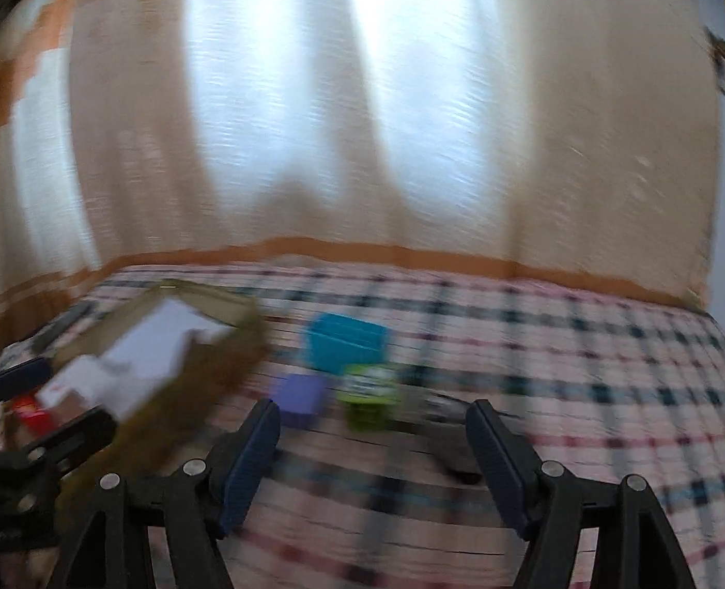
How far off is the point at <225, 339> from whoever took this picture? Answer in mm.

Approximately 232 millimetres.

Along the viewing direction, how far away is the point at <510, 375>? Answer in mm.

Approximately 244 millimetres.

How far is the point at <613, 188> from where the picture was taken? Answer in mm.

Approximately 273 millimetres.

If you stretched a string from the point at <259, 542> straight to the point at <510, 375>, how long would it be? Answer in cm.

Approximately 22.9 centimetres.

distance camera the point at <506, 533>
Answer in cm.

Approximately 12.9 centimetres.

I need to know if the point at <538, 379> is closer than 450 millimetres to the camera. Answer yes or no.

Yes.

